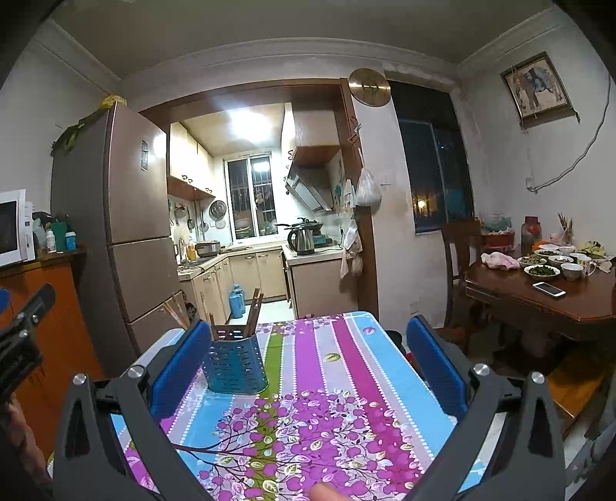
Could you estimate how far the floral tablecloth @ (338, 385) is from the camera? Give it in m. About 0.449 m from the camera.
Distance from the surface at (268, 266) to the floral tablecloth @ (338, 385)? Give it in m. My estimate is 2.872 m.
How far from the camera would you say the surface at (217, 417) is? Give it in m. That's 0.362 m.
